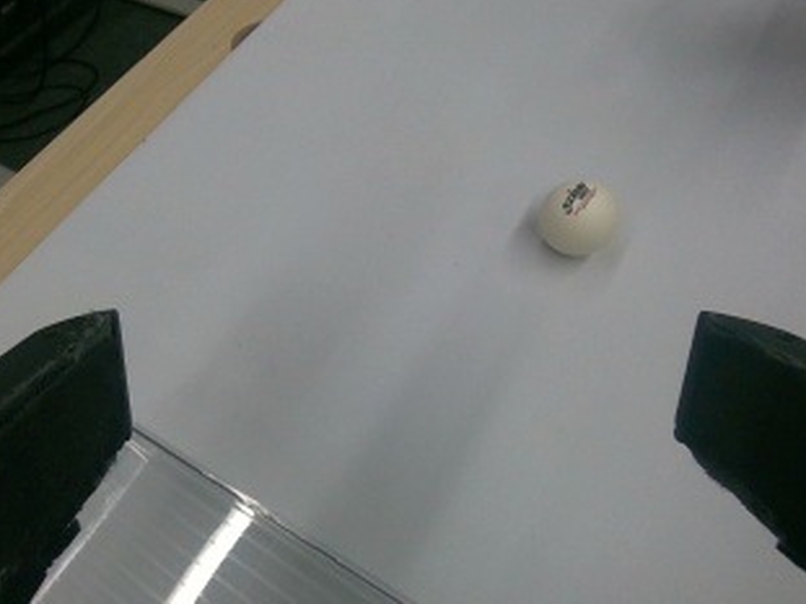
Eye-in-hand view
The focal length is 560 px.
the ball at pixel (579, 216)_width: 0.04 meters
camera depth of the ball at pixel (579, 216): 0.28 meters
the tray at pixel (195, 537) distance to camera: 0.27 meters
